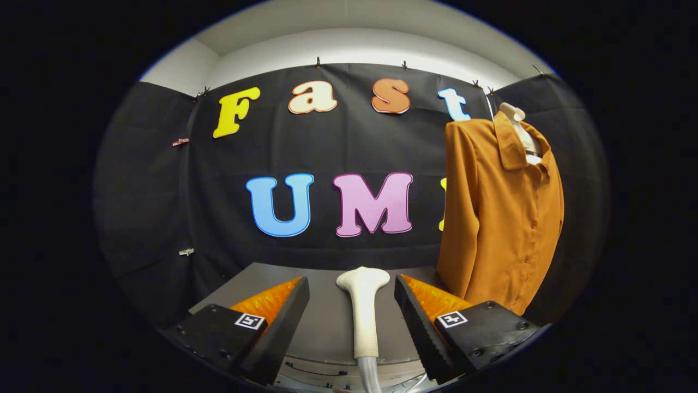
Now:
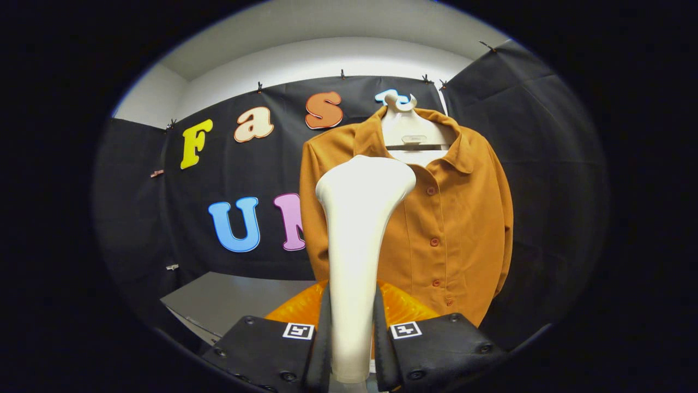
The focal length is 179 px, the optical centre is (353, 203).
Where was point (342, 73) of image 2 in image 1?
[405, 64]
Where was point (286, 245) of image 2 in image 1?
[339, 231]
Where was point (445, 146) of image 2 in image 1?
[537, 154]
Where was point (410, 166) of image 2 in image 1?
[529, 165]
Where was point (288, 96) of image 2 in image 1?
[352, 76]
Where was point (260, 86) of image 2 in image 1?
[319, 61]
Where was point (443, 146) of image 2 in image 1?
[535, 153]
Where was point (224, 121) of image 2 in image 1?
[274, 91]
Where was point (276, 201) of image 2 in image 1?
[336, 181]
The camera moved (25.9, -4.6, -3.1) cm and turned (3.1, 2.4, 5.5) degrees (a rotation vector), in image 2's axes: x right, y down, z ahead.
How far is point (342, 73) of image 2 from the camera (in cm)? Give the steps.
In image 1: (405, 64)
Lens distortion: too large to triangulate
Depth: about 82.0 cm
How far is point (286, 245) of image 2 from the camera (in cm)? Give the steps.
In image 1: (339, 231)
Lens distortion: too large to triangulate
Depth: about 83.1 cm
